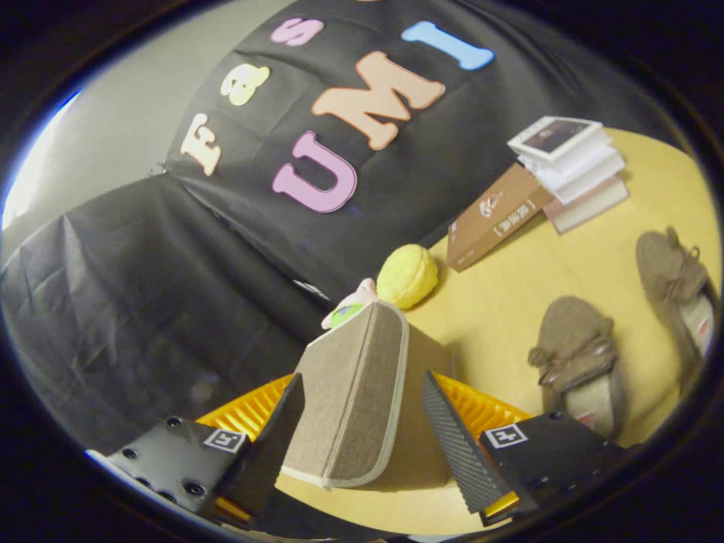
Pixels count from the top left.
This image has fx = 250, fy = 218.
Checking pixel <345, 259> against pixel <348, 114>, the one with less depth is pixel <348, 114>.
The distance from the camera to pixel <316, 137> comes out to 749 mm.
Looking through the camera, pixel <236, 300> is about 842 mm away.
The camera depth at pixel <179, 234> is 847 mm.
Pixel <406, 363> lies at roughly 262 mm from the camera.
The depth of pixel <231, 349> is 718 mm.
